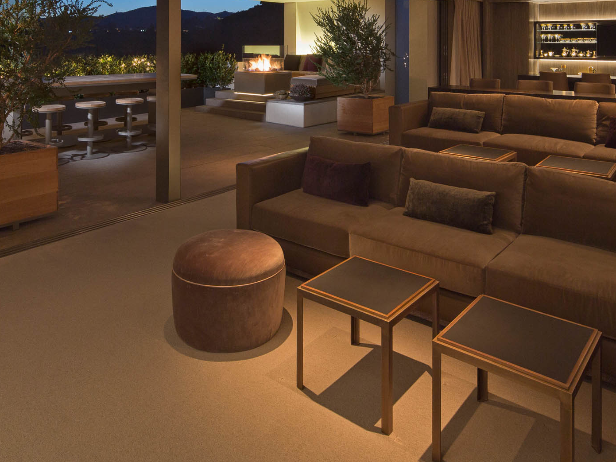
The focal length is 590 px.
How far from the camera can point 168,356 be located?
294 centimetres

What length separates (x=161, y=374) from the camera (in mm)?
2777

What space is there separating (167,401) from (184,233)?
7.68 ft

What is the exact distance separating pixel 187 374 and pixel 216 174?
436cm

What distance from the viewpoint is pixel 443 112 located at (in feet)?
22.2

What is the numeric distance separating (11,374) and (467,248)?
2309mm

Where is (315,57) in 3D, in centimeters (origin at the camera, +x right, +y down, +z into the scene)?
(20, -437, 1452)

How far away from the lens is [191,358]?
2927 mm

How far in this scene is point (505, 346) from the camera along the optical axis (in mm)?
2089

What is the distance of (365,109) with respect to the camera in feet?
31.0

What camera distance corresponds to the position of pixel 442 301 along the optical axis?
3.08 metres

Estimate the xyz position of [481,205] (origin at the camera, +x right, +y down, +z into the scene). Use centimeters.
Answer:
(98, -15, 333)

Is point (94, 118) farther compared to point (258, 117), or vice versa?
point (258, 117)

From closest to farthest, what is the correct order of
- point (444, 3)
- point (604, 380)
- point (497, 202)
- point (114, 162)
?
point (604, 380)
point (497, 202)
point (114, 162)
point (444, 3)

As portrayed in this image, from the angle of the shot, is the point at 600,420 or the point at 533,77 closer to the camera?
the point at 600,420

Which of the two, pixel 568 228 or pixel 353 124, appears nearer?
pixel 568 228

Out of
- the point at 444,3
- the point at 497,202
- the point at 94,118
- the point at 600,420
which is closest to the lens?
the point at 600,420

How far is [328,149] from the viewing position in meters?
4.18

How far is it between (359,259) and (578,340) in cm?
107

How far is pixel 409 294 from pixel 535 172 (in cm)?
130

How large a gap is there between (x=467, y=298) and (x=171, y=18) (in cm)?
382

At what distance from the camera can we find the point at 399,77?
40.5 feet

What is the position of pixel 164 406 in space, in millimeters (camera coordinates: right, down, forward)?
(-613, 740, 2539)
